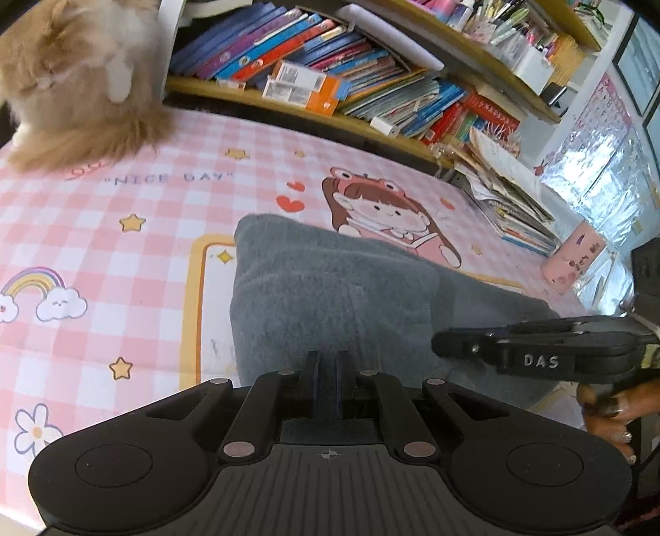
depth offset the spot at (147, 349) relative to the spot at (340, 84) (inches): -12.6
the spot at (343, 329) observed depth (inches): 6.6
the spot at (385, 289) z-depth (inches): 8.0
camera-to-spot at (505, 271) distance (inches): 18.4
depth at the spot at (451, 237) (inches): 18.1
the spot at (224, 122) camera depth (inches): 17.2
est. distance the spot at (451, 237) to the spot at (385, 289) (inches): 12.1
